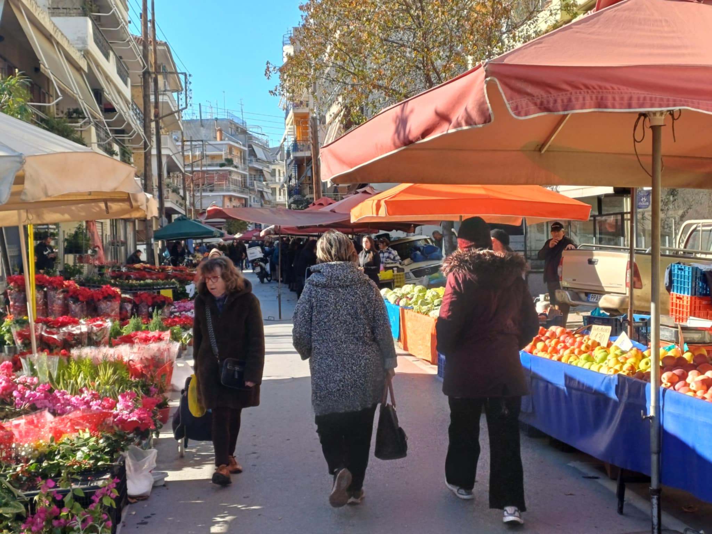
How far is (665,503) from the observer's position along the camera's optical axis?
484 centimetres

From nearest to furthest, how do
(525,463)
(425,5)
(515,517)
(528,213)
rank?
(515,517), (525,463), (528,213), (425,5)

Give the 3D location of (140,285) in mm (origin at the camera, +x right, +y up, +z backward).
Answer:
(-4380, -378, -14977)

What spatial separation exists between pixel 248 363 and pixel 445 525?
5.68 feet

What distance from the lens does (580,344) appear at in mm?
6102

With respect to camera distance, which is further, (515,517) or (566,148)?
(566,148)

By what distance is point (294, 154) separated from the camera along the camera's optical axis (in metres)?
62.2

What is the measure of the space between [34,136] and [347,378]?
2.54 metres

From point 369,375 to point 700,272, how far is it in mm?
3785

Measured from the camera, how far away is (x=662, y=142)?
5.92 m

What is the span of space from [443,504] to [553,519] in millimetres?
709

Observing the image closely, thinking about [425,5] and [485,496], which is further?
[425,5]

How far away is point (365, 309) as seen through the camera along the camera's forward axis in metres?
4.61

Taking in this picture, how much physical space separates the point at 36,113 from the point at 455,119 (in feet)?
62.4

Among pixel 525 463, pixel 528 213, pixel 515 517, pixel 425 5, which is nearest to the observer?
pixel 515 517

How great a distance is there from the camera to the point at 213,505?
5023 millimetres

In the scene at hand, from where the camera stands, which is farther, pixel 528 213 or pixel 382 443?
pixel 528 213

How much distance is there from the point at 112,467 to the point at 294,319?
1397mm

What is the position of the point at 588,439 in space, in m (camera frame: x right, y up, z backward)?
(1.62, -1.21, -5.14)

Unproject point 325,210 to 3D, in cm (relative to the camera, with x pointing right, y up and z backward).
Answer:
(-71, 135, -1753)

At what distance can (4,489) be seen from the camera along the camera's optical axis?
12.6 ft

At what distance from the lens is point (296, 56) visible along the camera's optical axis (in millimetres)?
17906

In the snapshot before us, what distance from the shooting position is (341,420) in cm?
458
